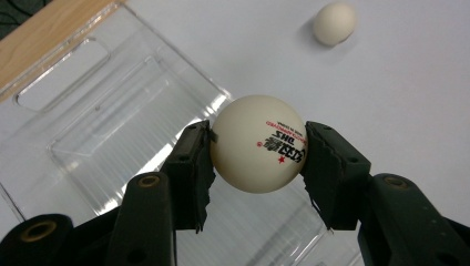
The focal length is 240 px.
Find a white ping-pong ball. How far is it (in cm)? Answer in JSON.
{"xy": [258, 143], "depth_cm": 8.5}
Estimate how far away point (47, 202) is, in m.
0.235
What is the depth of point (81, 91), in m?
0.260
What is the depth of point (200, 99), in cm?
25.1
